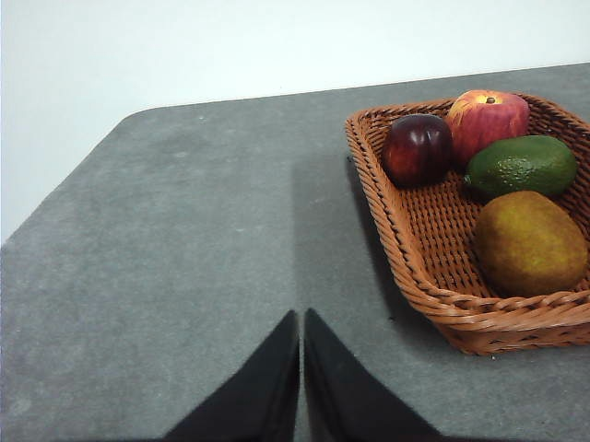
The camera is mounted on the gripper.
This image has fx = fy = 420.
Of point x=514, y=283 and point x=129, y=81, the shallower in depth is point x=514, y=283.
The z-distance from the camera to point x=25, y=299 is 12.8 in.
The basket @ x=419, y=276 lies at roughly 8.4 in from the camera.
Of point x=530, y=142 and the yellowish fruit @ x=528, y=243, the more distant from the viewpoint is point x=530, y=142.
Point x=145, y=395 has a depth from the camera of 9.6 in.
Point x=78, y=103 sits 27.4 in from the camera.
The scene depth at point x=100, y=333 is 11.3 in.
